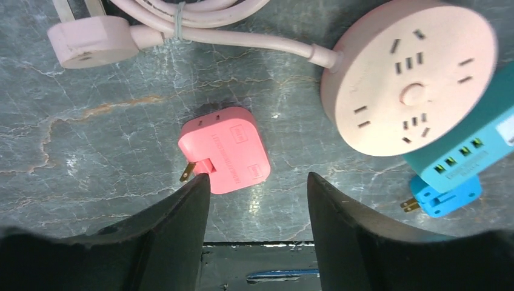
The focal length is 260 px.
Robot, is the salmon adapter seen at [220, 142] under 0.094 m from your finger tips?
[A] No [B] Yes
B
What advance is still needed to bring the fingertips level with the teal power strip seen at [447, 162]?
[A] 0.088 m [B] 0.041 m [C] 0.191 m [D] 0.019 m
B
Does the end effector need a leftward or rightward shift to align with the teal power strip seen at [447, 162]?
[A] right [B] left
A
